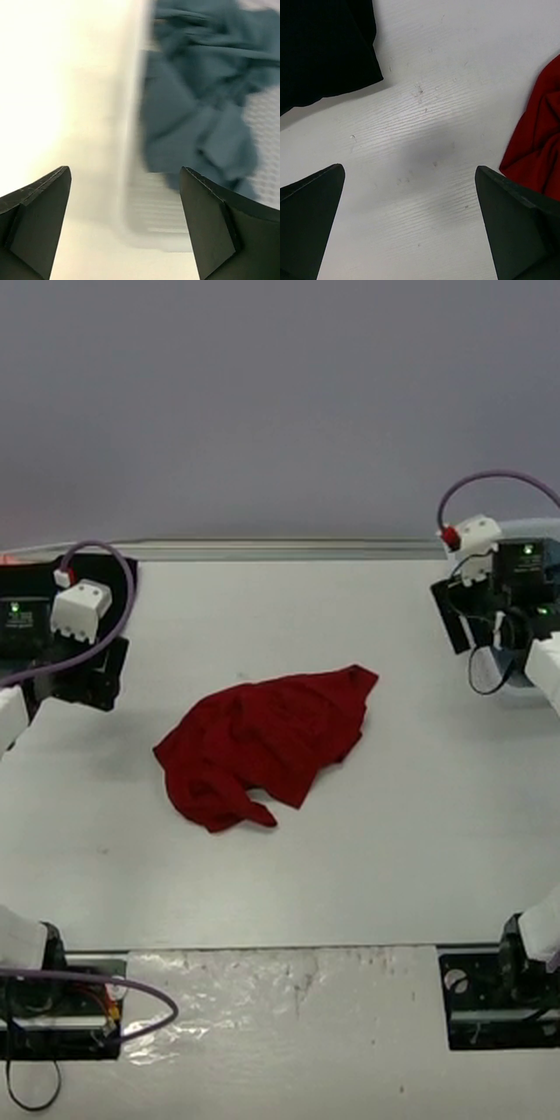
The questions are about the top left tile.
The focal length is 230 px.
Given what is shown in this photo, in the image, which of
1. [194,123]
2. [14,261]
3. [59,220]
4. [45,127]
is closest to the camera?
[14,261]

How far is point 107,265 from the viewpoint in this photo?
13.10 inches

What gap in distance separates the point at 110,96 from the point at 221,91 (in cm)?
15.2

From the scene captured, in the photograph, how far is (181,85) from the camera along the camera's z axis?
0.26 metres

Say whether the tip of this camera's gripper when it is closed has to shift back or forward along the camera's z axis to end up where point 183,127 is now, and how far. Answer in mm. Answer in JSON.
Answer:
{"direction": "forward", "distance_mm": 126}

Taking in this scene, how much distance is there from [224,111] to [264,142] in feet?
0.43

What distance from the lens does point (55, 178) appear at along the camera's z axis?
0.12 metres

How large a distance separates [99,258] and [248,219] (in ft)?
1.02

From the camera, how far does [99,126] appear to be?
327mm

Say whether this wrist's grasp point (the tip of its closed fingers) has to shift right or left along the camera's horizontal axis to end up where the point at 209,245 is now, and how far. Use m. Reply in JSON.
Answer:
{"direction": "right", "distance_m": 0.040}

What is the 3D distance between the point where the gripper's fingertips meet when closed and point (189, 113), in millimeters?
149

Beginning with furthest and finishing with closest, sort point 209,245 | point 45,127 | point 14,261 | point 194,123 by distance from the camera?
point 45,127 > point 194,123 > point 209,245 > point 14,261

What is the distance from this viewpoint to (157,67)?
256 millimetres

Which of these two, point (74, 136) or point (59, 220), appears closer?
point (59, 220)

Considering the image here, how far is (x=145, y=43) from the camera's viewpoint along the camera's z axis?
0.35 m

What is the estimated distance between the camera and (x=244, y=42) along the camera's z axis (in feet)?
0.93

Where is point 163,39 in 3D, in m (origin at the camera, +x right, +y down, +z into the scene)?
(0.034, -0.144, 0.332)

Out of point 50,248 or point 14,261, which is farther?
point 50,248

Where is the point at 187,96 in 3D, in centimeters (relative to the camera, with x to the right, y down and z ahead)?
(5.4, -5.0, 26.7)

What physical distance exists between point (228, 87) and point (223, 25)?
7.7cm

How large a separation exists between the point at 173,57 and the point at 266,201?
0.827ft

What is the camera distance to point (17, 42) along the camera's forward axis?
28.3 cm

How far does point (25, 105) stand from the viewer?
288 millimetres

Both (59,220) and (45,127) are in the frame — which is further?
(45,127)

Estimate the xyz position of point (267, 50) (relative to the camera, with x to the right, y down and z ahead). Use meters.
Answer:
(0.152, -0.107, 0.280)

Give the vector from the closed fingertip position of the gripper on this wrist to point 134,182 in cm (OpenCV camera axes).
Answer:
(0.3, 4.4, 19.9)

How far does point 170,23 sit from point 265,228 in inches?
12.51
